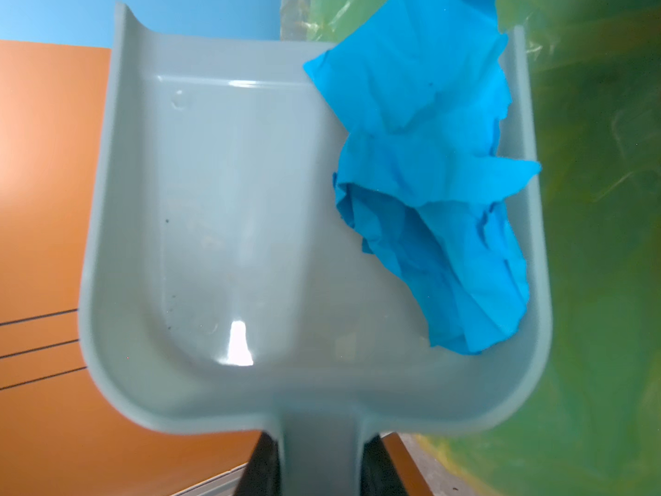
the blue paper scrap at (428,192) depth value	0.09 meters.
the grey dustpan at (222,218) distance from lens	0.10 meters.
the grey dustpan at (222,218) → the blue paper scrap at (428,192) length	0.07 meters.
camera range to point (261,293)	0.10 meters.
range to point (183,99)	0.11 meters.
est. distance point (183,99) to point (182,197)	0.03 meters.
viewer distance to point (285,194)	0.11 meters.
